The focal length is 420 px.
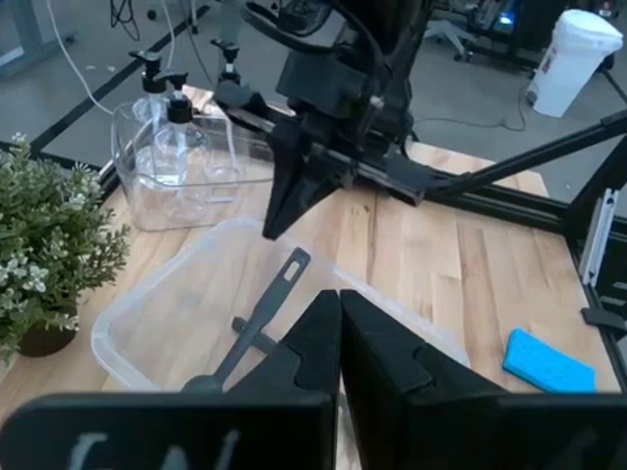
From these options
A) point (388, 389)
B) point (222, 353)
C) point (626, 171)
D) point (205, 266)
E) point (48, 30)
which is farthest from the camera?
point (48, 30)

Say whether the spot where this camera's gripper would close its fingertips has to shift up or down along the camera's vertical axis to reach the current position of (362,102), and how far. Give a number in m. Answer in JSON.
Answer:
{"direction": "up", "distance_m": 0.106}

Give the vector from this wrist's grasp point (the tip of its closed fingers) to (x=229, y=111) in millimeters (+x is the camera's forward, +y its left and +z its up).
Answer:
(240, 78, 123)

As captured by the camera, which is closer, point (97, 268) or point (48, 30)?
point (97, 268)

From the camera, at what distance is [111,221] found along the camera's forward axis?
0.38 m

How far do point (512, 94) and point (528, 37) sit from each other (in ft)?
2.13

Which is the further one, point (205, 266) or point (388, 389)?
point (205, 266)

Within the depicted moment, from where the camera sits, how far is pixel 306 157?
0.33 m

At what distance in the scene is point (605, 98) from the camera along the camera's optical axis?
366.4 cm

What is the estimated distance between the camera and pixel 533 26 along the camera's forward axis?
11.608ft

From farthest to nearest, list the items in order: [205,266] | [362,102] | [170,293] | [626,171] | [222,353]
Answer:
1. [626,171]
2. [222,353]
3. [205,266]
4. [170,293]
5. [362,102]

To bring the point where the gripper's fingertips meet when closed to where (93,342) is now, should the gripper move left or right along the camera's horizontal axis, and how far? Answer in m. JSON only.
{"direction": "left", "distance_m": 0.164}

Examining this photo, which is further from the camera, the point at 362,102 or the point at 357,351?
the point at 362,102

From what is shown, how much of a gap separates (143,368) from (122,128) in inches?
12.48

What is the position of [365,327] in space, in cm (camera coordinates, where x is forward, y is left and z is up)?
(8.3, -1.0, -1.8)

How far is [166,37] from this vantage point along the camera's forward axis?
297.6 cm

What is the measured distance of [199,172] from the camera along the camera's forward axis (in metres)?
0.62

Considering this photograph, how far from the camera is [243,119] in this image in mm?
354

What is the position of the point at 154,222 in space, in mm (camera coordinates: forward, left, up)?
(570, 217, 17)

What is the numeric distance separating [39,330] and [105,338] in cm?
15.6

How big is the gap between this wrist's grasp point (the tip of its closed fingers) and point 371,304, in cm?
1.6

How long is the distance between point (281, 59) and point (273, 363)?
3271 millimetres

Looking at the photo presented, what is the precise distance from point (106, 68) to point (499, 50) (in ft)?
10.41

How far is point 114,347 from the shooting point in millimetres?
300

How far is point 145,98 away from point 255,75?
8.058 feet

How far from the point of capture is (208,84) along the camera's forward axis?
8.750 feet

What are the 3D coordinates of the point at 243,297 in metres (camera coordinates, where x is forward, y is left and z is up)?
(0.525, 0.088, -0.077)
